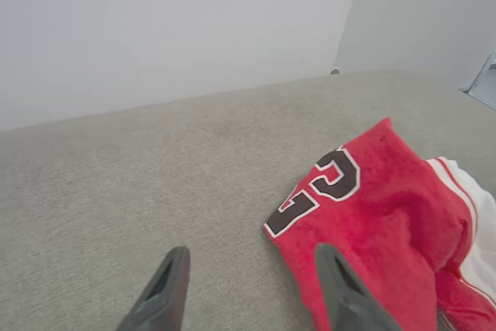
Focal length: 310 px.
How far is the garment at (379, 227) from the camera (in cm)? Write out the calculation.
Real size ≈ 15.0 cm
Endpoints: (333, 150), (436, 320)
Apparent size = √((436 − 333)² + (320 − 150)²) = 199 px
Depth = focal length × real size ÷ apparent size = 310 × 15.0 ÷ 199 = 23.4 cm
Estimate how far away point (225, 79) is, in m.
0.62
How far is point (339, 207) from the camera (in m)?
0.25
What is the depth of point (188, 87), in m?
0.58
